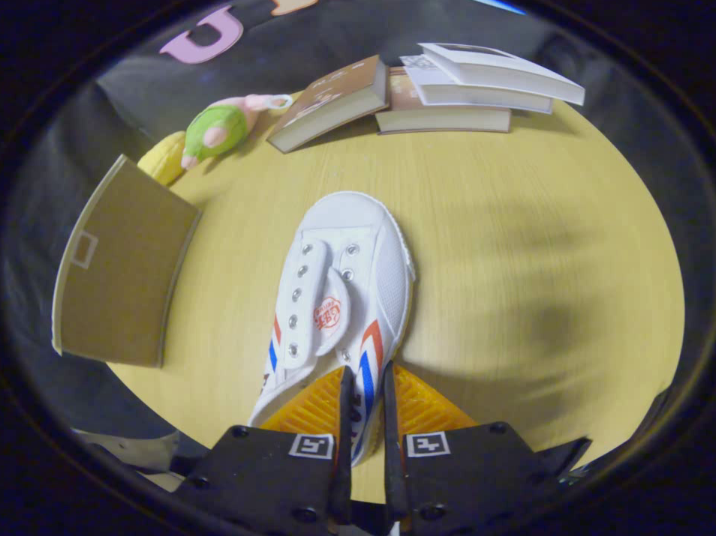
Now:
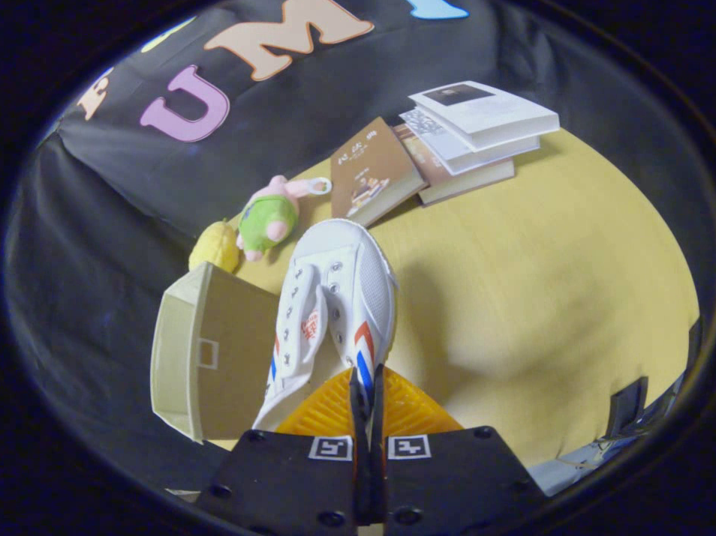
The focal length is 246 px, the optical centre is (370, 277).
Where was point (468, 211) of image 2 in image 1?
[427, 148]
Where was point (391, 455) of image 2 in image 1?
on the gripper
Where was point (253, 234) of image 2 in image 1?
[193, 139]
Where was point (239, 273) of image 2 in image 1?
[176, 183]
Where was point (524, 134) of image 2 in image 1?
[534, 90]
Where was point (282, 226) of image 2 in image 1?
[220, 133]
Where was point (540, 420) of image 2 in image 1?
hidden
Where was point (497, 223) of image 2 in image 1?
[459, 168]
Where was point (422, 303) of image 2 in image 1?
hidden
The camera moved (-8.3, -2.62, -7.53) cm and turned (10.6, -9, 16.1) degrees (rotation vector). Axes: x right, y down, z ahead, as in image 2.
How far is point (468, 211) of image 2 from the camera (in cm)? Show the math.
In image 1: (427, 148)
Lens distortion: too large to triangulate
Depth by eye ≈ 32.5 cm
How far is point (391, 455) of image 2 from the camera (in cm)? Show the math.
In image 1: it moves with the camera, so can't triangulate
Depth by eye ≈ 5.7 cm
